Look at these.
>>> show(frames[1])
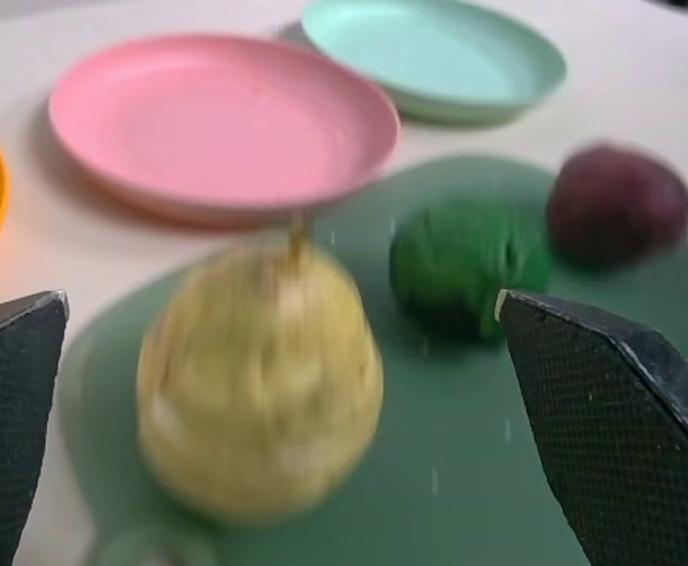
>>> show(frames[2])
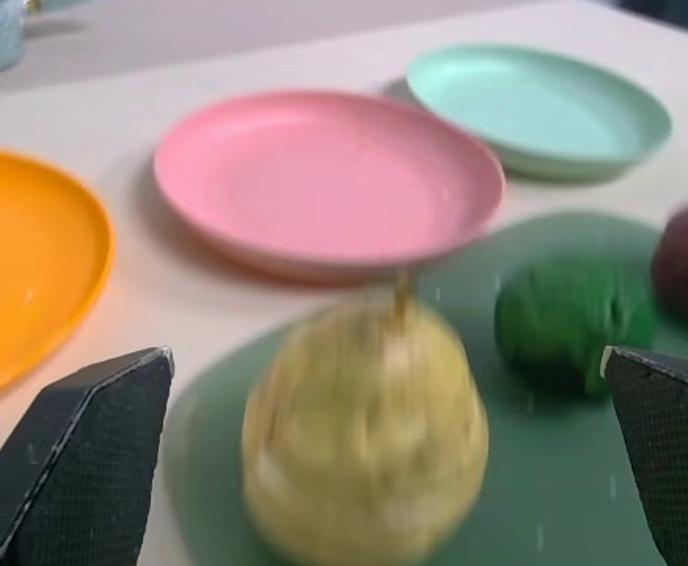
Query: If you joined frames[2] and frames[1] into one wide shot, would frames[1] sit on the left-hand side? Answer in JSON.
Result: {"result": "no"}
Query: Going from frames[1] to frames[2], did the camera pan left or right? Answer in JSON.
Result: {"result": "left"}
